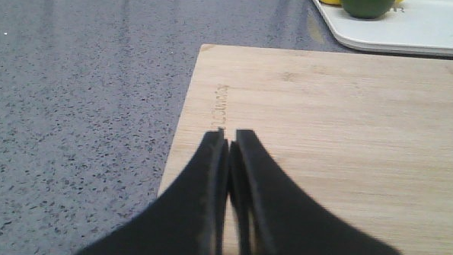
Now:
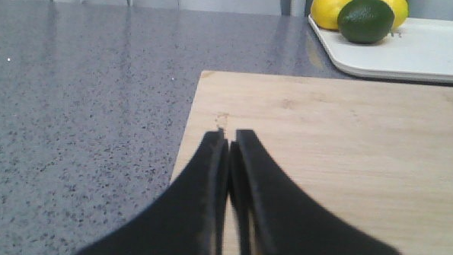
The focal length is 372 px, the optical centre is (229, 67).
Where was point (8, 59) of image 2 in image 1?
[5, 33]
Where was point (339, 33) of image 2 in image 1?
[342, 8]
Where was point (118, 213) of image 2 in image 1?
[118, 181]
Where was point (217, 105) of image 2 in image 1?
[217, 77]
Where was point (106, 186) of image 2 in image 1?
[106, 155]
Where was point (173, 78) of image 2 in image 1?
[173, 52]
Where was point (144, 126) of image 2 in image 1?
[143, 98]
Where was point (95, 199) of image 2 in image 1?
[95, 167]
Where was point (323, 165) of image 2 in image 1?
[324, 135]
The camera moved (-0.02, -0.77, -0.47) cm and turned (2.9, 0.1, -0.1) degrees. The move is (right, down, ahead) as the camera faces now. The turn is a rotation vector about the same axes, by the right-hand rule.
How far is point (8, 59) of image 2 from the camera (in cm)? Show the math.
Same point in image 1: (5, 33)
Lens distortion: small
Corrected for the turn = (5, 33) rotated by (-2.9, -0.1, 0.1) degrees = (5, 51)
Disparity in y = 51 - 59 = -8 px, too small to triangulate
Estimated depth ≈ 42.3 cm
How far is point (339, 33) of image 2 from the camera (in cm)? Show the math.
Same point in image 1: (342, 8)
Lens distortion: small
Corrected for the turn = (342, 8) rotated by (-2.9, -0.1, 0.1) degrees = (341, 27)
Disparity in y = 27 - 33 = -6 px, too small to triangulate
Estimated depth ≈ 57.9 cm
